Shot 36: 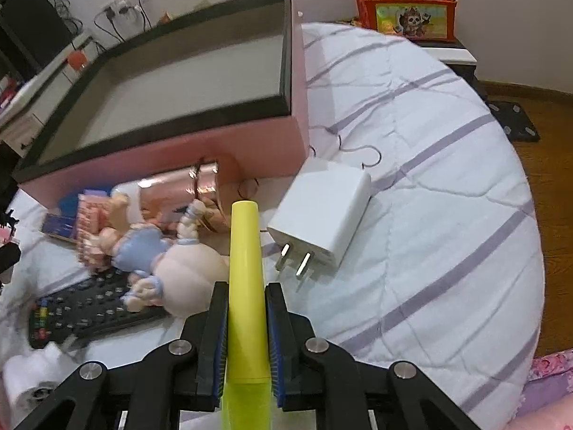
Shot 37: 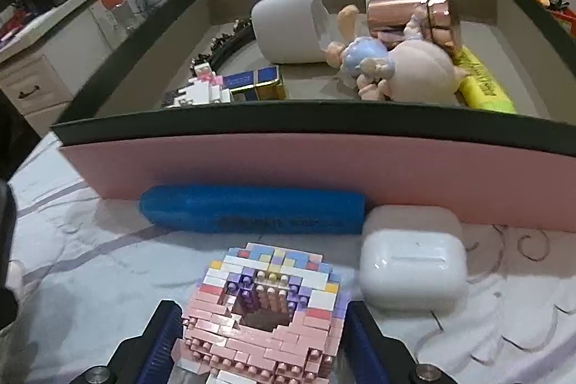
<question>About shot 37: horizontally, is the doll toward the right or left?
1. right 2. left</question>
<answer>1. right</answer>
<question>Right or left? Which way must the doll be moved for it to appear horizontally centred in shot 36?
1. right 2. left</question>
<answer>1. right</answer>
